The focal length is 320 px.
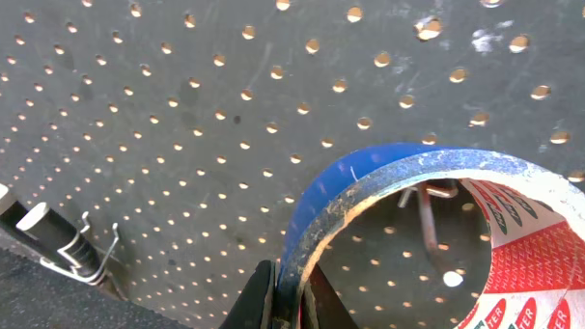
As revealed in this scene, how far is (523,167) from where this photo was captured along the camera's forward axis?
0.073 m

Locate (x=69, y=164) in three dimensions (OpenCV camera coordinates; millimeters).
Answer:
(-156, 0, 217)

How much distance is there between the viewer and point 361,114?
0.136m

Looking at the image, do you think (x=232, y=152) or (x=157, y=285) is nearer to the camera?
(x=232, y=152)

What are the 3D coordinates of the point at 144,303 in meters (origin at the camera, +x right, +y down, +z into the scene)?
(-0.144, 0.135, 0.301)

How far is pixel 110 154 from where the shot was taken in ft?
0.649

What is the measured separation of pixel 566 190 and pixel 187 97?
14.8 cm

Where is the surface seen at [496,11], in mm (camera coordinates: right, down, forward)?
(66, -50, 103)

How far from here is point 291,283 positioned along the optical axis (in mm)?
83

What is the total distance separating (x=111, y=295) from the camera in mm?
308

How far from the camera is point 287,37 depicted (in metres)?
0.128

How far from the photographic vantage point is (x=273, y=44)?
5.15 inches

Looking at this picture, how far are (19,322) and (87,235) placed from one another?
12.1 cm

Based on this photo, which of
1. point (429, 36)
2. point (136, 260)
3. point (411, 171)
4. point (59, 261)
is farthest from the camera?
point (136, 260)

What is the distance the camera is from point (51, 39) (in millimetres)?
164

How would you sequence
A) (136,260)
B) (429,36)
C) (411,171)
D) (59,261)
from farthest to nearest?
1. (136,260)
2. (59,261)
3. (429,36)
4. (411,171)

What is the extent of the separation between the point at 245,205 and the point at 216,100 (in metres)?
0.063

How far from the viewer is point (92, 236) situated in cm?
26.2

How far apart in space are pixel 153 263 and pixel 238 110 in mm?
172

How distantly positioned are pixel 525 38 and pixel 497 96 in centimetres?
2.1

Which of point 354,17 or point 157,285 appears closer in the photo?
point 354,17

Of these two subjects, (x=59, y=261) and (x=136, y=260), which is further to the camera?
(x=136, y=260)
